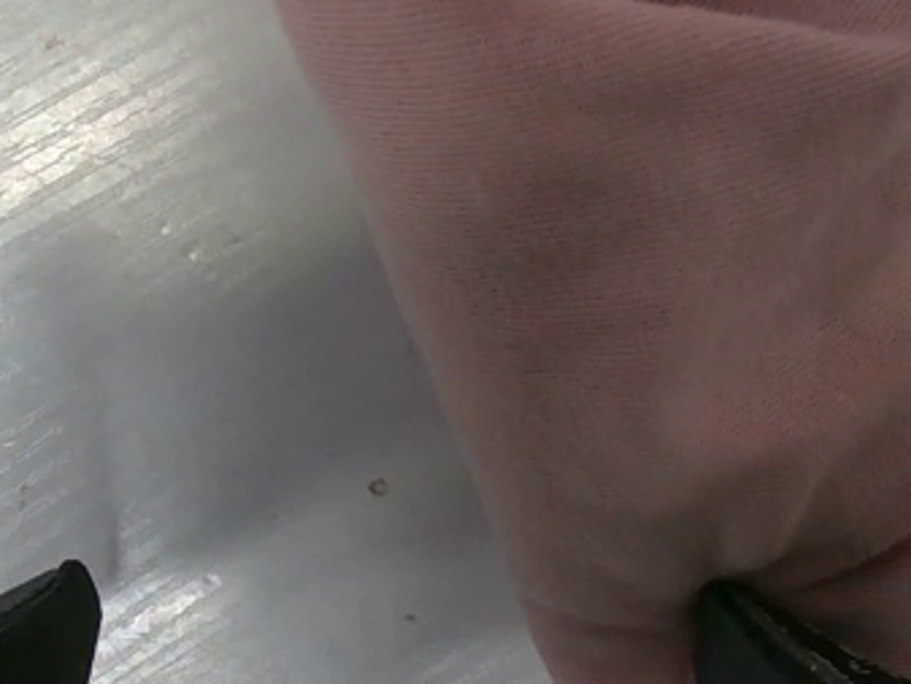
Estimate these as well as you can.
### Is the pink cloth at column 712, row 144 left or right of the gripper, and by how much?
36 mm to the right

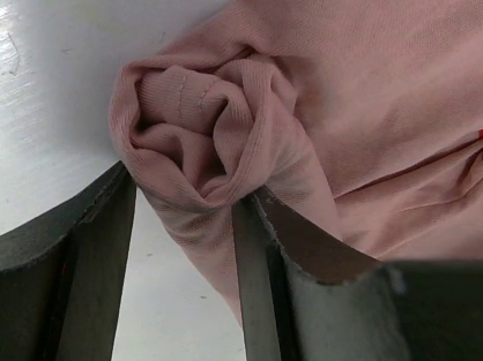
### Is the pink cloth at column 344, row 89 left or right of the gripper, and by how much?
51 mm to the right

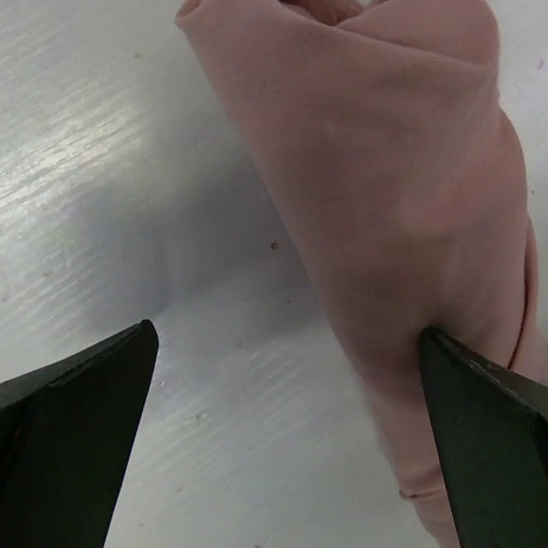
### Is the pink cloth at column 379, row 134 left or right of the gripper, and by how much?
25 mm to the right

